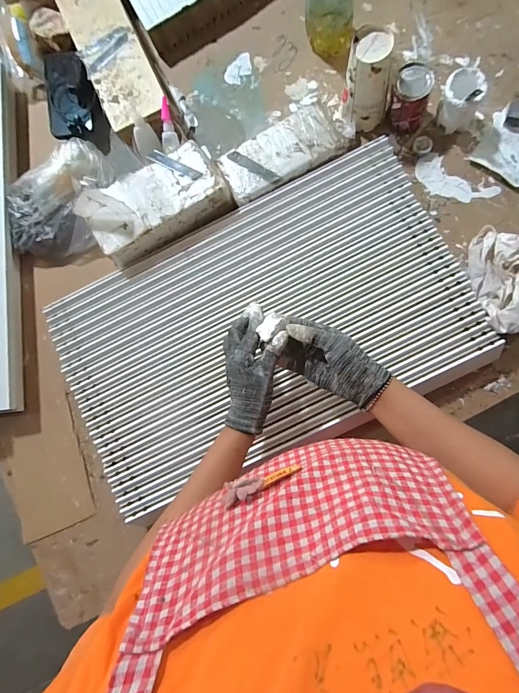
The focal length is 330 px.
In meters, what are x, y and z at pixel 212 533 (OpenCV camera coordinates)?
(-0.033, 0.138, 0.244)

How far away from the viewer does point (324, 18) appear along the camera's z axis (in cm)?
59.1

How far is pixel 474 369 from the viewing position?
52.6cm

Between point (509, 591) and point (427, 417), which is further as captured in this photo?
point (427, 417)

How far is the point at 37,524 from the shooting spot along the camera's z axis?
0.62 meters

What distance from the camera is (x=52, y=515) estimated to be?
0.62 meters

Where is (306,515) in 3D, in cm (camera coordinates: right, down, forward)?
(3.5, 12.0, 22.9)

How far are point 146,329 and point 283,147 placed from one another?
39.1 centimetres

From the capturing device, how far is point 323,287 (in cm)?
54.8

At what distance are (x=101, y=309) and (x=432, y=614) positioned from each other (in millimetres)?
608

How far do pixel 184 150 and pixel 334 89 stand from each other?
0.32m

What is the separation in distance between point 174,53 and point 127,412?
0.73 meters

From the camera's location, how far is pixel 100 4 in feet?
2.18

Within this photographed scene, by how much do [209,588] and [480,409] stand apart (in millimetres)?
507

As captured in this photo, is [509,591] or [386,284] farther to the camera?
[386,284]

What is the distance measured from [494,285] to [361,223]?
0.24 meters

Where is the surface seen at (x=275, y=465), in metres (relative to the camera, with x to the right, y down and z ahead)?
(0.016, 0.108, 0.295)

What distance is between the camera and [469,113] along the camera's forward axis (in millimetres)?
536

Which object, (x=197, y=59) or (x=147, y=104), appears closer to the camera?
(x=147, y=104)

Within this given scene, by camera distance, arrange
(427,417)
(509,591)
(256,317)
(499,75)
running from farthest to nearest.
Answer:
(499,75)
(256,317)
(427,417)
(509,591)

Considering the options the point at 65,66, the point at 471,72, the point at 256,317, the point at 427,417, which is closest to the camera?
the point at 427,417

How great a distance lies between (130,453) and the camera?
22.38 inches

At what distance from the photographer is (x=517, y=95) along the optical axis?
56.8 cm
